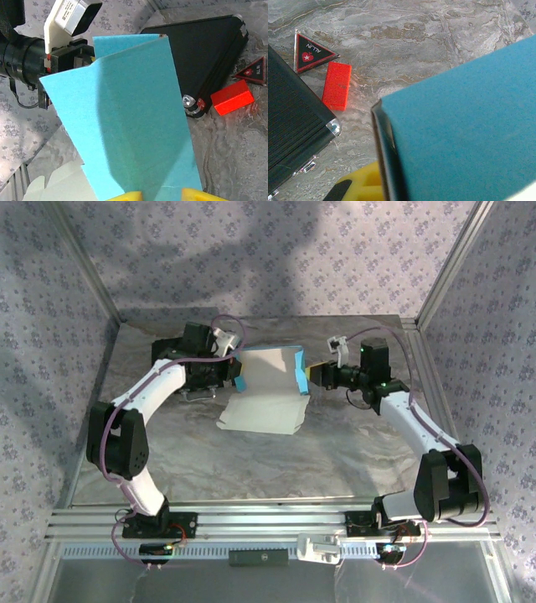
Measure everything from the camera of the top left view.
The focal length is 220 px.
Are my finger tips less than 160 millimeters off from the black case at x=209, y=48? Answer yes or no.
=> No
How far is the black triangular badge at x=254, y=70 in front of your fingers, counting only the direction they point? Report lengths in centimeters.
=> 31.2 centimeters
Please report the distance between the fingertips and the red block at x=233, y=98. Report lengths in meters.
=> 0.290 meters
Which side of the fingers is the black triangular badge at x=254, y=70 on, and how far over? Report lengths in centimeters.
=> 16.6 centimeters right
